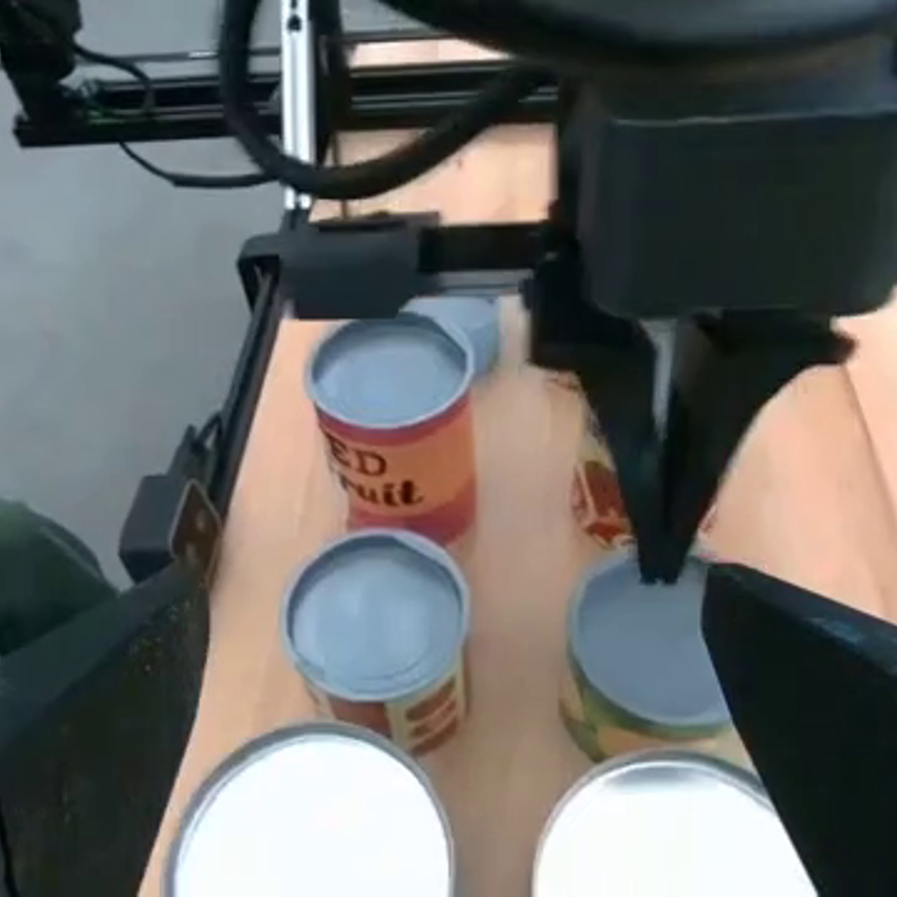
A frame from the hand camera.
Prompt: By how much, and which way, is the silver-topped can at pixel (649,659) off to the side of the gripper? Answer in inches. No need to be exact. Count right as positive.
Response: 3

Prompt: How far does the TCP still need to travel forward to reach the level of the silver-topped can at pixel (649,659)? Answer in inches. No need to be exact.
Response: 5

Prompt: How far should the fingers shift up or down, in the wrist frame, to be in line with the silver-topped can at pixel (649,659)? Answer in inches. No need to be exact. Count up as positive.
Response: -4

